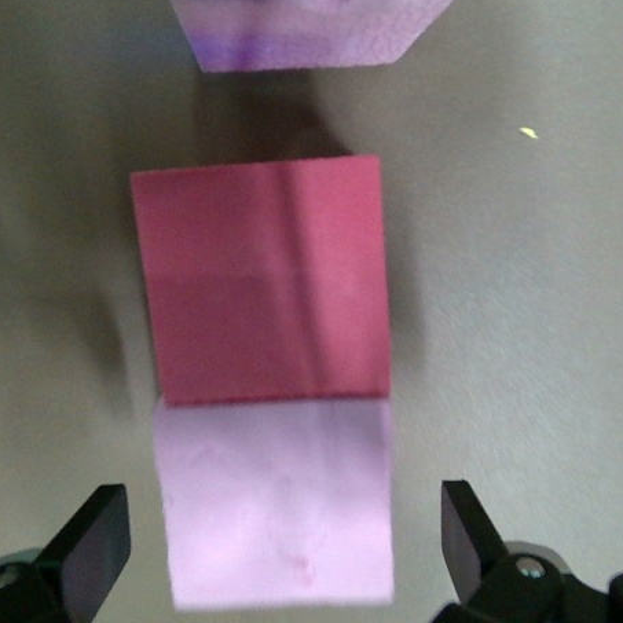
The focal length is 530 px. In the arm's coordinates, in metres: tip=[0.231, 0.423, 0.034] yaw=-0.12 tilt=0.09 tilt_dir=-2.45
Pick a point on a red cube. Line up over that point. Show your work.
Red cube: at (260, 278)
Where the gripper would land: (285, 488)
Error right in the picture: about -0.002 m
Error up in the picture: about 0.068 m
Picture right, in the arm's axes = (cos(yaw), sin(yaw)) = (cos(-0.12), sin(-0.12)) = (0.993, -0.120)
Picture up, in the arm's axes = (-sin(yaw), cos(yaw)) = (0.120, 0.993)
Move = error right * picture right + error up * picture up = -0.002 * (0.993, -0.120) + 0.068 * (0.120, 0.993) = (0.006, 0.068) m
New position = tip + move = (0.231, 0.423) + (0.006, 0.068) = (0.237, 0.491) m
Distance to move = sqrt(0.006^2 + 0.068^2) = 0.068 m
Lined up before the move (within 0.02 m)? 0.068 >= 0.02, so no
